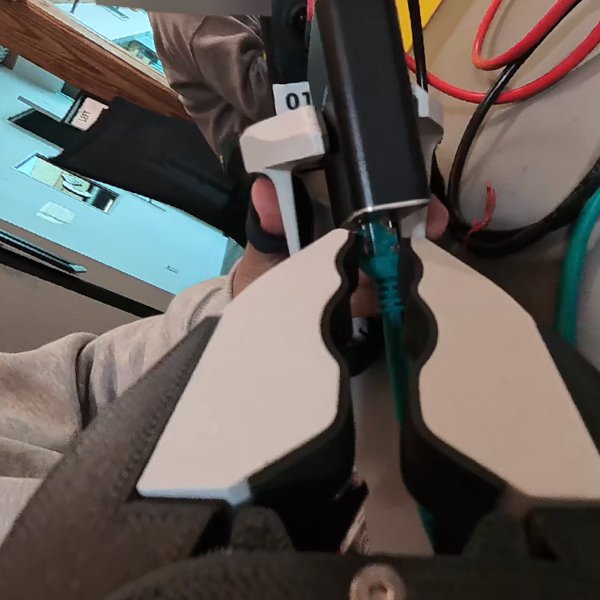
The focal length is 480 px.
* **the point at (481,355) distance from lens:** 0.08 meters
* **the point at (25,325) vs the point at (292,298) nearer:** The point at (292,298)
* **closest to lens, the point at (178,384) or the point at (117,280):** The point at (178,384)
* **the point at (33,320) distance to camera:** 4.44 meters
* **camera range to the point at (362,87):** 0.11 meters
